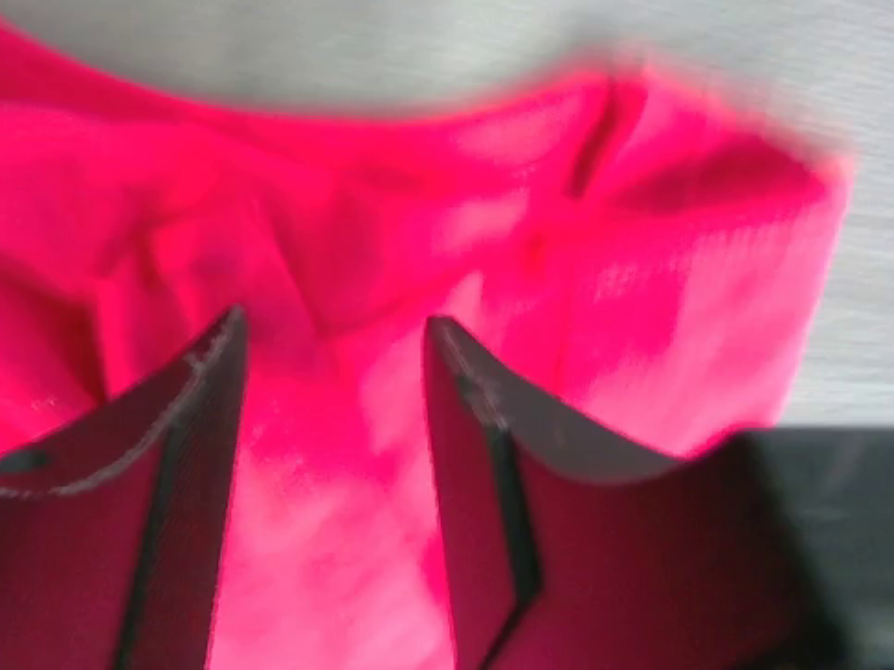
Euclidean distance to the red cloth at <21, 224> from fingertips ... 6.7 centimetres
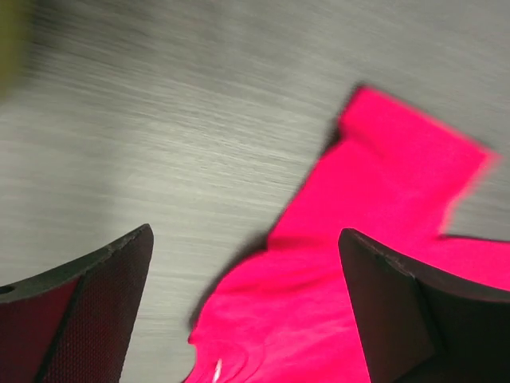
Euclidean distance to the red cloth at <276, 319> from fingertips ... 25.9 centimetres
